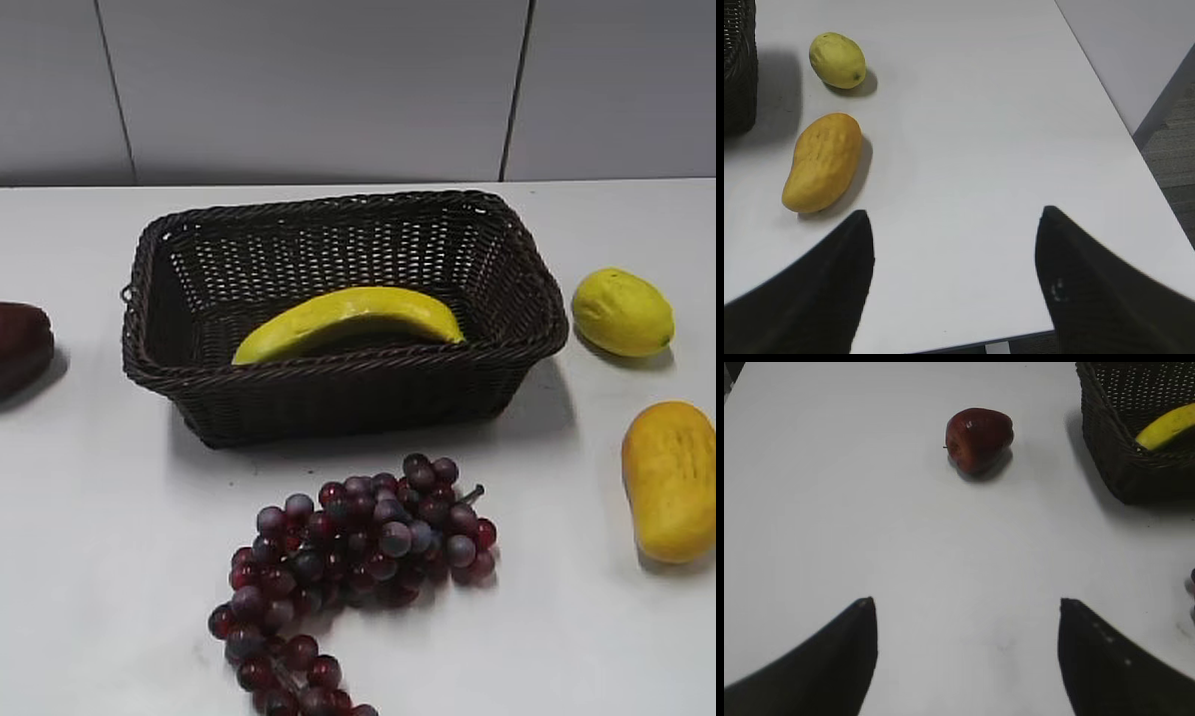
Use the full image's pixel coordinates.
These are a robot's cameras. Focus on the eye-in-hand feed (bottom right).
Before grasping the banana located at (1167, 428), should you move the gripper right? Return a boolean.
True
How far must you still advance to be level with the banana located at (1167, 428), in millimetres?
343
